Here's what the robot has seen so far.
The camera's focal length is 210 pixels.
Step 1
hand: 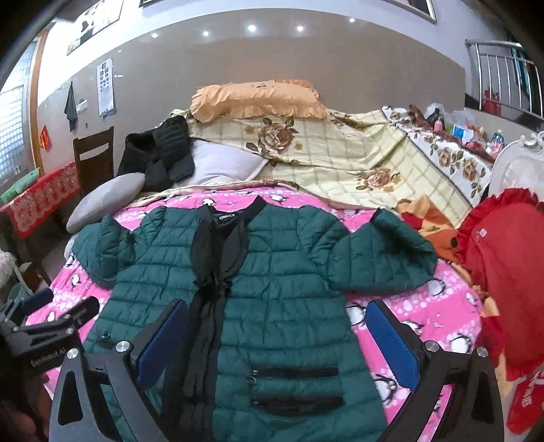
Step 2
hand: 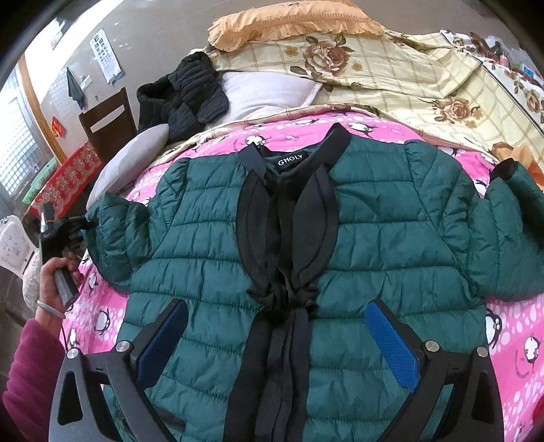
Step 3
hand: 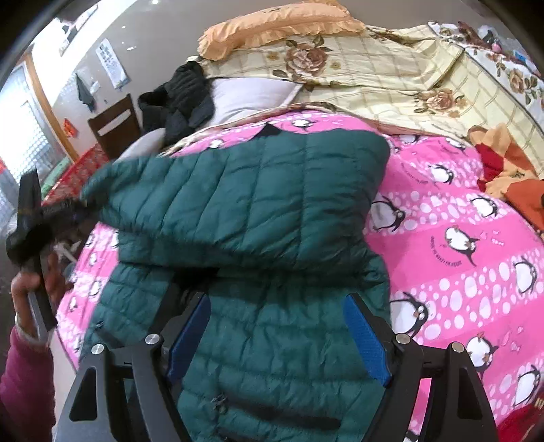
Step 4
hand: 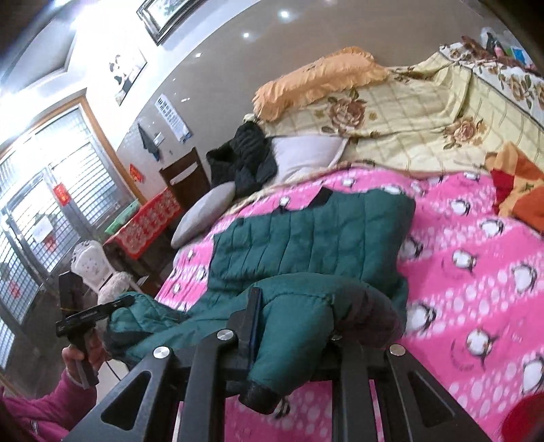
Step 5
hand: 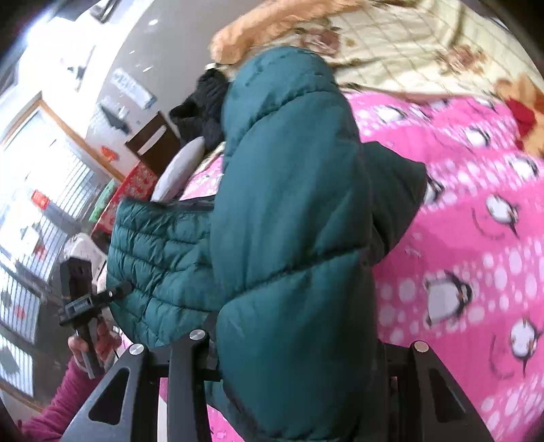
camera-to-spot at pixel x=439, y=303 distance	15.1 centimetres
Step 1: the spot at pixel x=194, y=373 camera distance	22.6 centimetres
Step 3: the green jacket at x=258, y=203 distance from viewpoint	19.1 centimetres
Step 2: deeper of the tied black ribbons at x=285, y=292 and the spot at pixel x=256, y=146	The spot at pixel x=256, y=146
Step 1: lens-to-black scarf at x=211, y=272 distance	37.9 centimetres
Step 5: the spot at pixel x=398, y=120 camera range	23.9 centimetres
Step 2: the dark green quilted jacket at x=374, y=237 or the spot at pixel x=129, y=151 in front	The dark green quilted jacket at x=374, y=237
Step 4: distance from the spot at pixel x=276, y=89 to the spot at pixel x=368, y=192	87.2 centimetres
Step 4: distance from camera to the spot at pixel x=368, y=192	36.7 centimetres
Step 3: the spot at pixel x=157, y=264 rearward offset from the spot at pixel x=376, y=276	8.3 centimetres
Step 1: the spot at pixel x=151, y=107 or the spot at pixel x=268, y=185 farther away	The spot at pixel x=151, y=107
